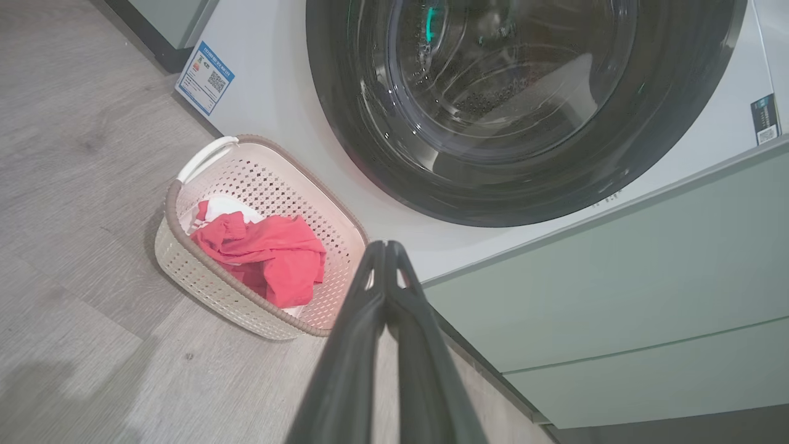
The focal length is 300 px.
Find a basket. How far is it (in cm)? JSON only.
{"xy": [242, 168], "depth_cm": 50.4}
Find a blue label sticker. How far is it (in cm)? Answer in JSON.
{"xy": [206, 78], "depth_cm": 50.6}
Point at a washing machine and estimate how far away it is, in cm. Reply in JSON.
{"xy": [489, 118], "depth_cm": 47.2}
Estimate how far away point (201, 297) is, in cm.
43.2
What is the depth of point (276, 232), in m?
0.46
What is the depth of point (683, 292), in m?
0.57
